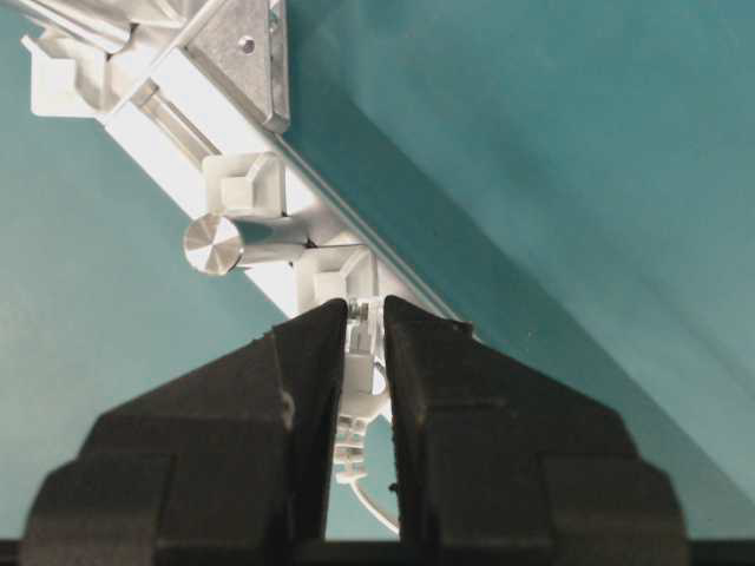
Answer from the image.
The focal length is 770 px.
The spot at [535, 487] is 155 mm above the table.
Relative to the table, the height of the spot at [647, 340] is 0 mm.
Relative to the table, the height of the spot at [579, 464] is 152 mm.
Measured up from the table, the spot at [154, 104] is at 29 mm.
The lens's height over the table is 218 mm.
